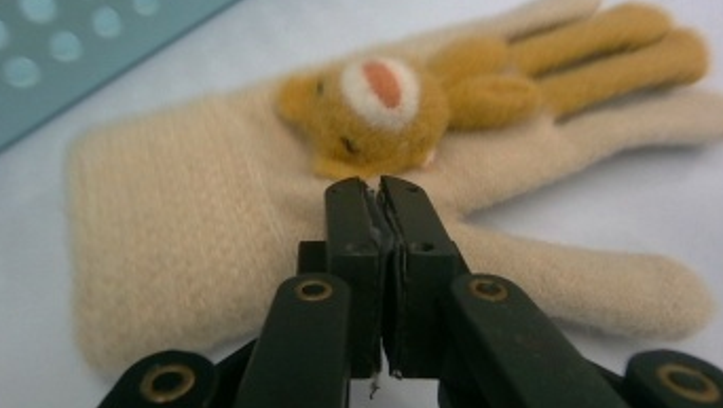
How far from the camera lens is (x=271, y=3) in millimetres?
178

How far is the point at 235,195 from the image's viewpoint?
0.343 ft

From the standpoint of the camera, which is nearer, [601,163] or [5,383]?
[5,383]

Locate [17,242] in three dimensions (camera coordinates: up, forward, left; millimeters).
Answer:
(-11, 128, 101)

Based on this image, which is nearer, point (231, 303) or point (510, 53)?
point (231, 303)

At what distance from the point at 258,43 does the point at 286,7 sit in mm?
22

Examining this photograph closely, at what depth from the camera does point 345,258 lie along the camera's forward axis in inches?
2.90

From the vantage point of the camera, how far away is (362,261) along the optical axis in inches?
2.91

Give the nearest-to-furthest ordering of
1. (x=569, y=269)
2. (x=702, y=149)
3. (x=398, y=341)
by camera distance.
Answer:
(x=398, y=341)
(x=569, y=269)
(x=702, y=149)

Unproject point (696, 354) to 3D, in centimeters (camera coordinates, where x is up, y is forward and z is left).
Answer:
(-3.2, 10.4, -7.2)

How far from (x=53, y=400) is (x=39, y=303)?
2.7 centimetres

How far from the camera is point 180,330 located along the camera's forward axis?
3.55 inches

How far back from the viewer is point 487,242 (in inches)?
3.92

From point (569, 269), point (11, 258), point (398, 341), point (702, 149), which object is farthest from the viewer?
point (702, 149)

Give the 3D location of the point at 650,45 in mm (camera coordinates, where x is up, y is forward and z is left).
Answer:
(50, 148, -90)

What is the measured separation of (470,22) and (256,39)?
0.08 m

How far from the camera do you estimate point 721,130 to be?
0.14m

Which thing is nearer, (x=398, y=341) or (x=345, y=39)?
(x=398, y=341)

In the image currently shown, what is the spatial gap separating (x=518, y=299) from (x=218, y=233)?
61 mm

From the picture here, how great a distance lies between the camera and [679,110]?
0.460 ft

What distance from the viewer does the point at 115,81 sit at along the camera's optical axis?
157mm

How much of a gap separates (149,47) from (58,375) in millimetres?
110

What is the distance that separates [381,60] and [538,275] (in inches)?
2.57
